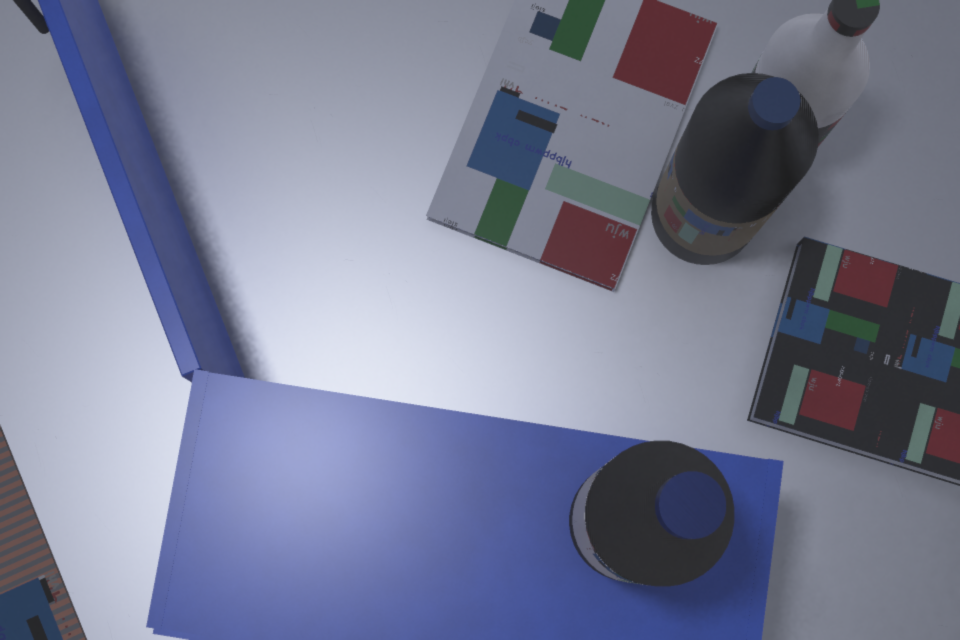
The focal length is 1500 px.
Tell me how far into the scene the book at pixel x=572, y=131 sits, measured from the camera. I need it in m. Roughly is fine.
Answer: 1.2 m or so.
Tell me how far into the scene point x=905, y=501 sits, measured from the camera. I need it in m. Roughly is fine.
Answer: 1.2 m or so.
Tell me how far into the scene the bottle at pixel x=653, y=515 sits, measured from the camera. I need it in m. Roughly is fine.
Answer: 0.7 m or so.
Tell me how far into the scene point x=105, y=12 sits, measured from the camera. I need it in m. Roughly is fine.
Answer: 1.3 m or so.
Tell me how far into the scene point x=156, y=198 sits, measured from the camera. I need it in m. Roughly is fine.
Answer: 1.1 m or so.
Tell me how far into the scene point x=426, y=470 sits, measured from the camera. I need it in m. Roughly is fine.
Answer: 1.0 m or so.
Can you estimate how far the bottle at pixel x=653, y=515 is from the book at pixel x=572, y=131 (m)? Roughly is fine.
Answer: About 0.6 m, straight-line.
